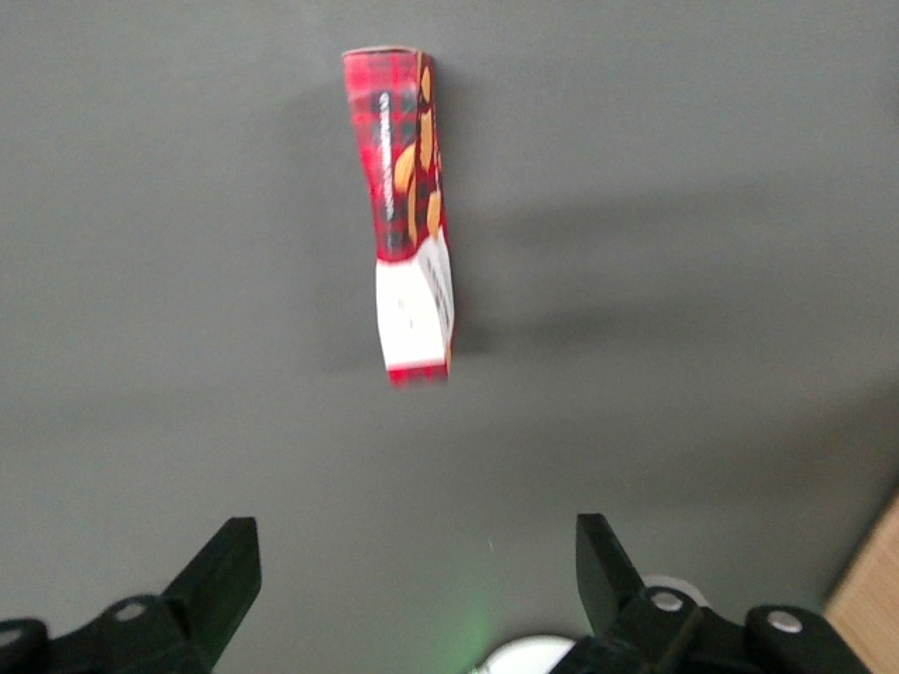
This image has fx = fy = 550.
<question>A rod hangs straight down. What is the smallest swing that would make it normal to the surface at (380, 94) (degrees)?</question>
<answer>3 degrees</answer>
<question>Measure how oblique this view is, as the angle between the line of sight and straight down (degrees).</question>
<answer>23 degrees</answer>
